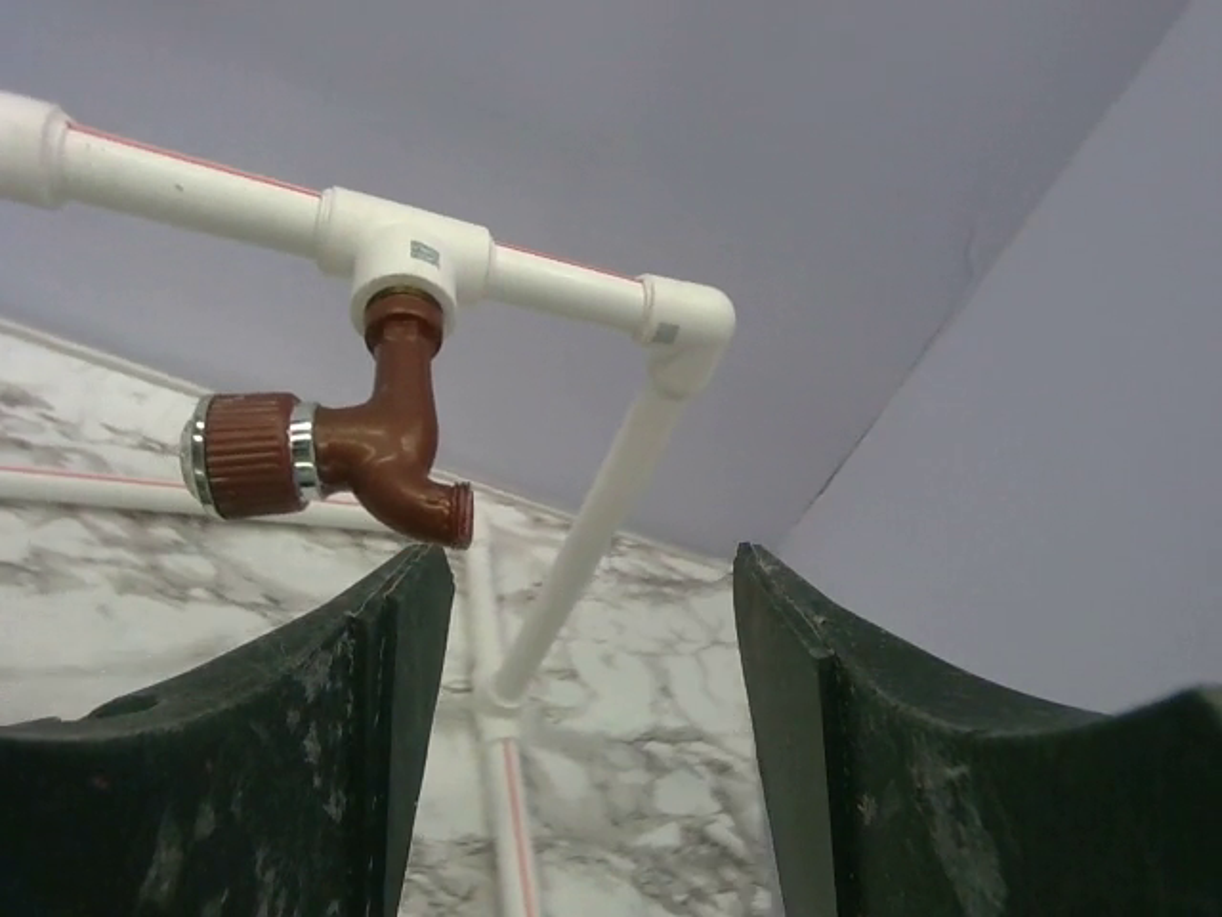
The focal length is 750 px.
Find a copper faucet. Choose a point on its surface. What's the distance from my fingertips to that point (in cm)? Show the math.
Where the fingertips would meet: at (587, 562), depth ≈ 14.9 cm
Copper faucet: at (264, 453), depth ≈ 20.7 cm
Forward = object depth − fingertip depth = 20.7 − 14.9 = 5.8 cm
Right of the fingertips ≈ -9.2 cm
Down from the fingertips ≈ -2.2 cm
Straight-line distance = √(forward² + right² + down²) = √(5.8² + (-9.2)² + (-2.2)²) = 11.1 cm
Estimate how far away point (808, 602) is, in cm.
10.7
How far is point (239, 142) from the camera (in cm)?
58.2
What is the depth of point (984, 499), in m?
0.543
